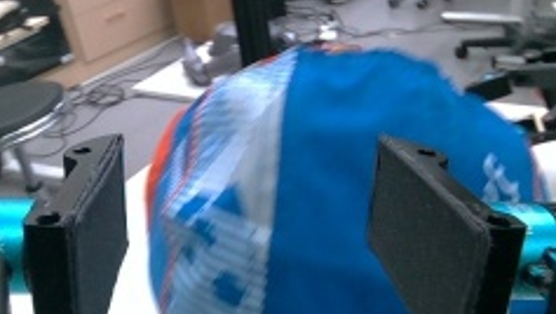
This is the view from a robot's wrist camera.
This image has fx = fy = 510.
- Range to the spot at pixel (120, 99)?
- 101.1 inches
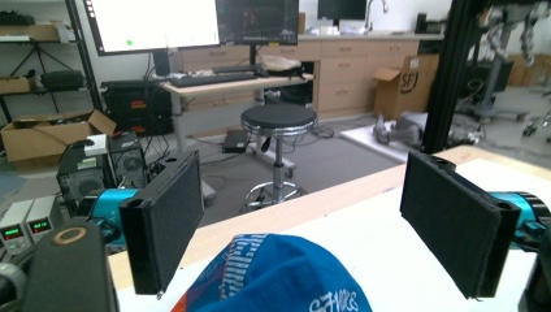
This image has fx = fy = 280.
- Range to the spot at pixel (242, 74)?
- 60.4 inches
